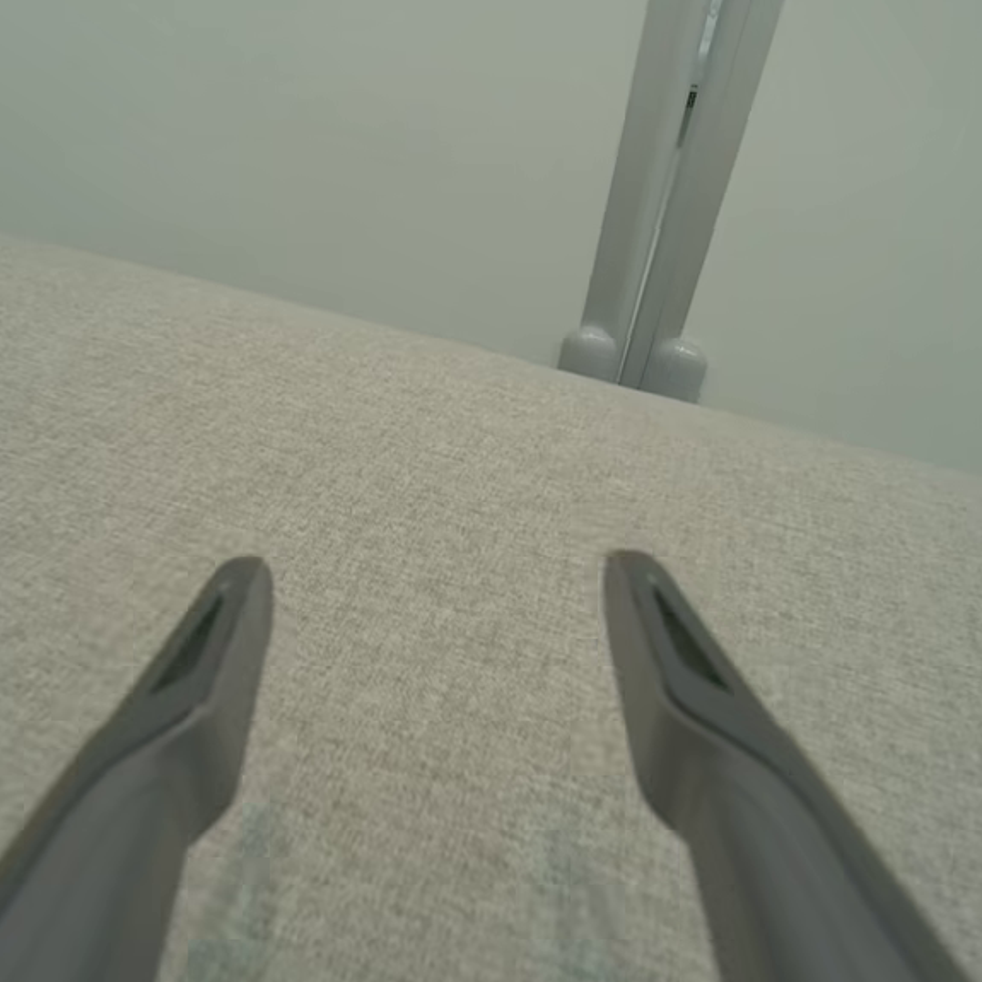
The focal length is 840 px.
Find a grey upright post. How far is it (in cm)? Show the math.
Position in the image: (660, 156)
Edge pixels: (623, 121), (739, 149)
Size in pixels = √((739 - 623)² + (149 - 121)²) = 119 px
True size ≈ 7.0 cm
Distance = focal length · true size / size in pixels = 840 · 7.0 / 119 = 49.4 cm
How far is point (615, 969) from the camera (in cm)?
11.6
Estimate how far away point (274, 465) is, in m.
0.205
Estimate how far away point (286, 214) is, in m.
0.594
